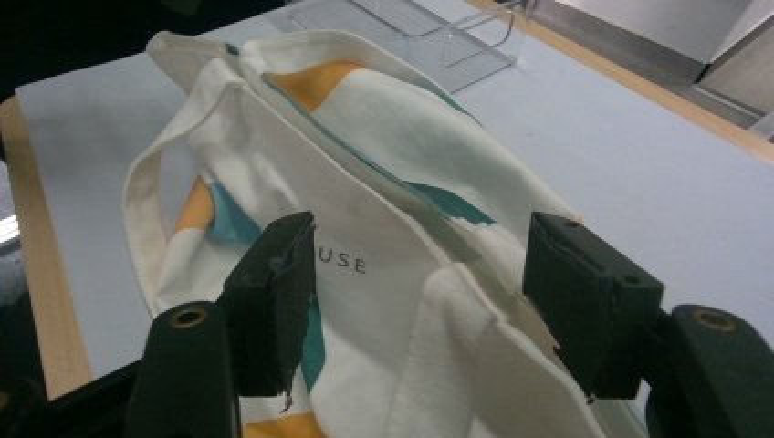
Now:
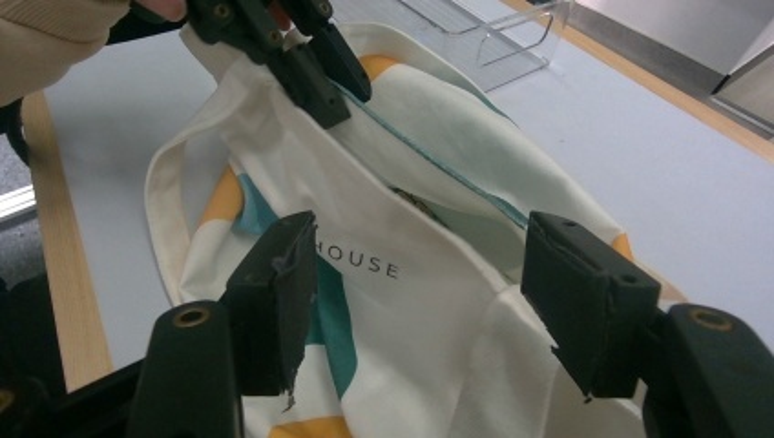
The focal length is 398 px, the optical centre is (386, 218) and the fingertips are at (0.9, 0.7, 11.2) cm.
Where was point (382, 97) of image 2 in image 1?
[345, 101]
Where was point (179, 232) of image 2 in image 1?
[157, 242]
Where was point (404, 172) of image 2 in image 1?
[363, 169]
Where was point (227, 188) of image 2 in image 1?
[199, 198]
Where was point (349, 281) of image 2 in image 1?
[319, 278]
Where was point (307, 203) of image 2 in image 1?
[282, 205]
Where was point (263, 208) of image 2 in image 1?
[237, 215]
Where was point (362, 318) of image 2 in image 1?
[332, 313]
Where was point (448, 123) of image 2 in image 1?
[410, 122]
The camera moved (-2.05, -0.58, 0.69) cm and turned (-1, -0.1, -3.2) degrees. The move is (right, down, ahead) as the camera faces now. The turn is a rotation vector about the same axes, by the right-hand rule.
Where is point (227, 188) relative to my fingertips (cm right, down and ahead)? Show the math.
In image 1: (199, 198)
Lens distortion: small
With the camera's turn undone = (199, 198) rotated by (1, 0.1, 3.2) degrees = (201, 181)
Disparity in x = 201 - 227 = -26 px
Pixels from centre = 201 - 386 = -185 px
Depth = (focal length * move right - pixels from centre * move ahead) / disparity = (398 * (-2.05) - (-185) * 0.69) / (-26) = (-815.9 - (-127.65)) / (-26) = -688.25 / (-26) = 26.5 cm
Right of the camera = (x - centre x) * depth / focal length = (227 - 386) * 26.5 / 398 = -10.6 cm
Down from the camera = (y - centre y) * depth / focal length = (188 - 218) * 26.5 / 398 = -2.0 cm
From the fingertips = (right, down, depth) - fingertips = (-10.6, -2.0, 26.5) - (0.9, 0.7, 11.2) = (-11.5, -2.7, 15.3) cm
Between the fingers? no
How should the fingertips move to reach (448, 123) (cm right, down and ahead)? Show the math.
In image 1: (410, 122)
Lens distortion: small
With the camera's turn undone = (410, 122) rotated by (1, 0.1, 3.2) degrees = (416, 116)
Disparity in x = 416 - 448 = -32 px
Pixels from centre = 416 - 386 = 30 px
Depth = (focal length * move right - pixels from centre * move ahead) / disparity = (398 * (-2.05) - 30 * 0.69) / (-32) = (-815.9 - 20.7) / (-32) = -836.6 / (-32) = 26.1 cm
Right of the camera = (x - centre x) * depth / focal length = (448 - 386) * 26.1 / 398 = 4.1 cm
Down from the camera = (y - centre y) * depth / focal length = (123 - 218) * 26.1 / 398 = -6.2 cm
From the fingertips = (right, down, depth) - fingertips = (4.1, -6.2, 26.1) - (0.9, 0.7, 11.2) = (3.2, -6.9, 14.9) cm
Between the fingers? no
